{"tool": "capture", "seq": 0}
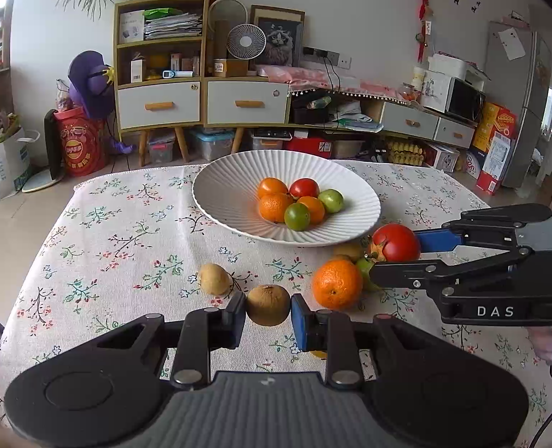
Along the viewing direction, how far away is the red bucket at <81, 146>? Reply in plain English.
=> Roughly 0.970 m from the viewpoint.
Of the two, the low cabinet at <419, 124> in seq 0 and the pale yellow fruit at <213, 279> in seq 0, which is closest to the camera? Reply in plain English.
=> It's the pale yellow fruit.
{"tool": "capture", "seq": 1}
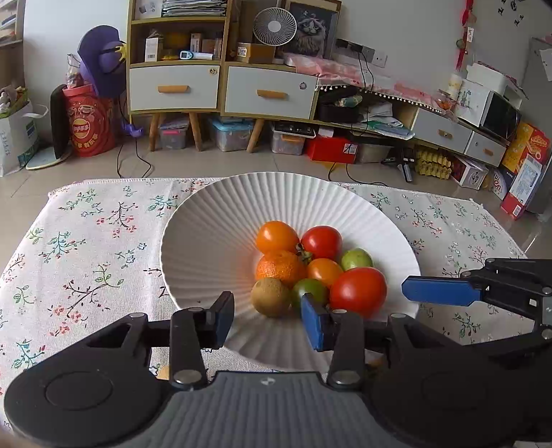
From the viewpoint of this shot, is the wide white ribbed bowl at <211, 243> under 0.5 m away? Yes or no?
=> yes
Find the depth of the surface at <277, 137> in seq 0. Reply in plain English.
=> The camera is 1.235 m from the surface at <277, 137> in seq 0.
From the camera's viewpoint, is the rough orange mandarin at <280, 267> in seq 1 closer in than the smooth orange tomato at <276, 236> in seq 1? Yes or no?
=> yes
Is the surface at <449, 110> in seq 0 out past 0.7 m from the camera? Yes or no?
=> yes
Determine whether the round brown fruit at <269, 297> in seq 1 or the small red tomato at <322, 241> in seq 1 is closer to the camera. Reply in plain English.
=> The round brown fruit is closest.
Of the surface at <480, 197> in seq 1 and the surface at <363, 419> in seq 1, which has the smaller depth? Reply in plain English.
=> The surface at <363, 419> in seq 1 is the nearer one.
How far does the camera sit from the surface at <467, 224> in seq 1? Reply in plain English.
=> Roughly 0.369 m.
